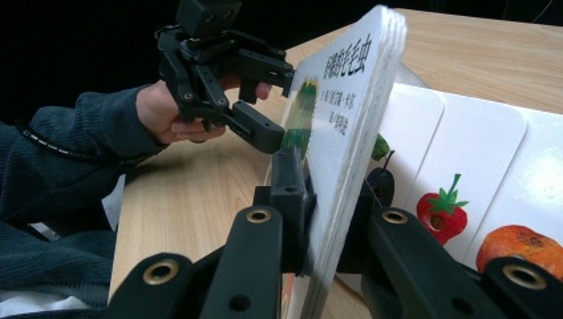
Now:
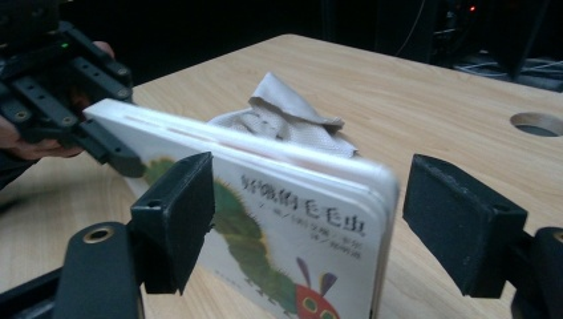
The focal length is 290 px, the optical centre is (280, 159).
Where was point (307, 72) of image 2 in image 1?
[419, 49]
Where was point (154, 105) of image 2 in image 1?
hidden
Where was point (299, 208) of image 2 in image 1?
moved
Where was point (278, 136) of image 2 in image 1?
hidden
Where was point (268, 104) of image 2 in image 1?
hidden
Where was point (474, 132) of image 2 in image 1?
out of view
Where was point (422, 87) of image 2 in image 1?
out of view
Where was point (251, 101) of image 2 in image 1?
hidden
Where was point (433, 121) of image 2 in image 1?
out of view
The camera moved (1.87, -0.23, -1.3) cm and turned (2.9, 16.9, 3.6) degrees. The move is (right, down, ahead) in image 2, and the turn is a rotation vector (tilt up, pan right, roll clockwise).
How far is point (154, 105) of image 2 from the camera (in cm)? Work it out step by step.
Match in image 1: hidden, so can't triangulate
Estimated depth ≈ 47.7 cm
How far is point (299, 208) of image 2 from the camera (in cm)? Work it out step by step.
Match in image 1: it moved, so can't triangulate
Estimated depth ≈ 11.2 cm
